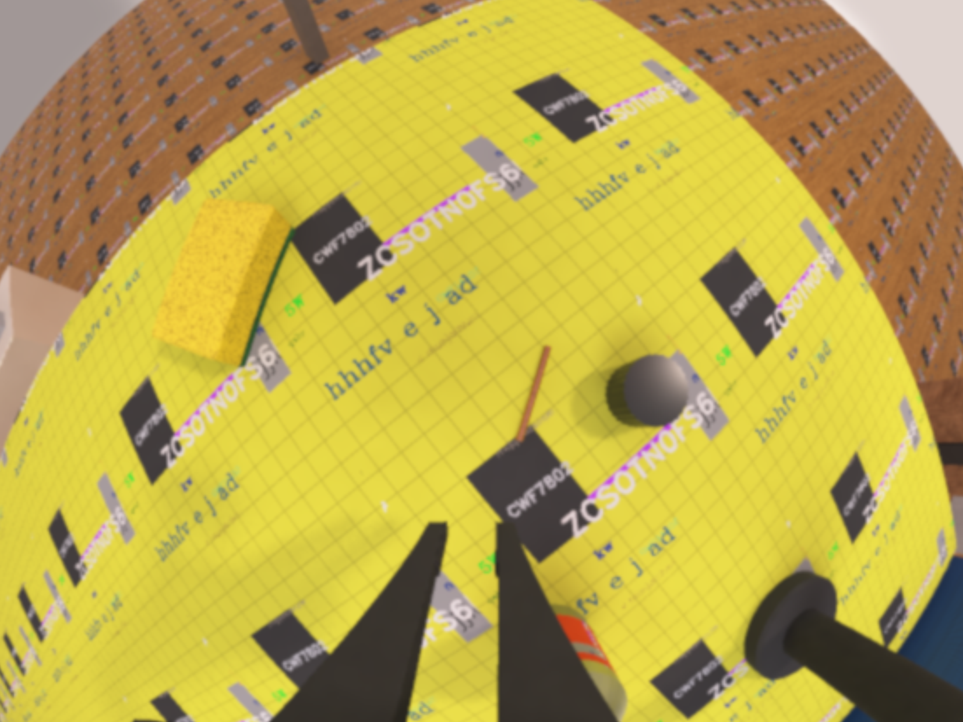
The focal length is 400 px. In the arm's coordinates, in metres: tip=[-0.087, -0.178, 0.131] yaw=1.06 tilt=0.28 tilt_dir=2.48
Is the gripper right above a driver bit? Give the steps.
Driver bit: at (533, 394)
Spot straight below the gripper: (474, 492)
Gap right in the picture: about 0.033 m
Gap up in the picture: about 0.055 m
Picture right, in the arm's axes = (cos(yaw), sin(yaw)) = (cos(1.06), sin(1.06)) = (0.489, 0.872)
Picture up, in the arm's axes = (-sin(yaw), cos(yaw)) = (-0.872, 0.489)
Move = gap right * picture right + gap up * picture up = 0.033 * (0.489, 0.872) + 0.055 * (-0.872, 0.489) = (-0.032, 0.056) m
Target = tip + move = (-0.087, -0.178) + (-0.032, 0.056) = (-0.119, -0.122) m
Length of the move = sqrt((-0.032)^2 + 0.056^2) = 0.064 m
Lined up (within 0.02 m)? 0.064 >= 0.02, so no
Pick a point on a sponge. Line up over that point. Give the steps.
Sponge: at (224, 280)
Spot straight below the gripper: (474, 492)
Gap right in the picture: about -0.147 m
Gap up in the picture: about 0.121 m
Picture right, in the arm's axes = (cos(yaw), sin(yaw)) = (cos(1.06), sin(1.06)) = (0.489, 0.872)
Picture up, in the arm's axes = (-sin(yaw), cos(yaw)) = (-0.872, 0.489)
Move = gap right * picture right + gap up * picture up = -0.147 * (0.489, 0.872) + 0.121 * (-0.872, 0.489) = (-0.177, -0.069) m
Target = tip + move = (-0.087, -0.178) + (-0.177, -0.069) = (-0.264, -0.247) m
Length of the move = sqrt((-0.177)^2 + (-0.069)^2) = 0.190 m
Lined up already (within 0.02 m)? 0.190 >= 0.02, so no
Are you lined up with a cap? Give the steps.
Cap: at (647, 392)
Spot straight below the gripper: (474, 492)
Gap right in the picture: about 0.090 m
Gap up in the picture: about 0.054 m
Picture right, in the arm's axes = (cos(yaw), sin(yaw)) = (cos(1.06), sin(1.06)) = (0.489, 0.872)
Picture up, in the arm's axes = (-sin(yaw), cos(yaw)) = (-0.872, 0.489)
Move = gap right * picture right + gap up * picture up = 0.090 * (0.489, 0.872) + 0.054 * (-0.872, 0.489) = (-0.003, 0.105) m
Target = tip + move = (-0.087, -0.178) + (-0.003, 0.105) = (-0.090, -0.073) m
Length of the move = sqrt((-0.003)^2 + 0.105^2) = 0.105 m
Lined up (within 0.02 m)? 0.105 >= 0.02, so no
